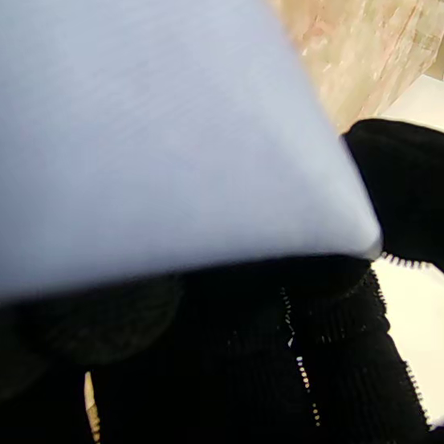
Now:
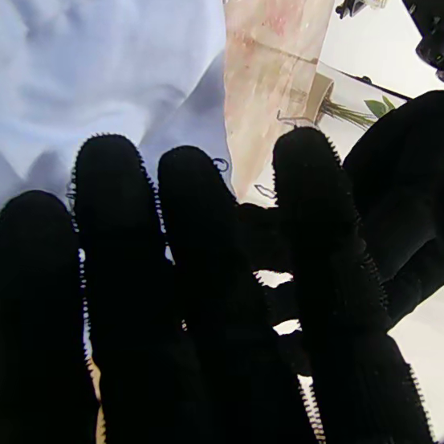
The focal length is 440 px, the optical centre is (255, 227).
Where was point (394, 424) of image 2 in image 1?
on the gripper
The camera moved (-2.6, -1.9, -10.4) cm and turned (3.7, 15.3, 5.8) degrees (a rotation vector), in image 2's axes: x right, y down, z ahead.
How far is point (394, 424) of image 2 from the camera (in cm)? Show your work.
In image 1: it moves with the camera, so can't triangulate
Depth by eye ≈ 8.4 cm
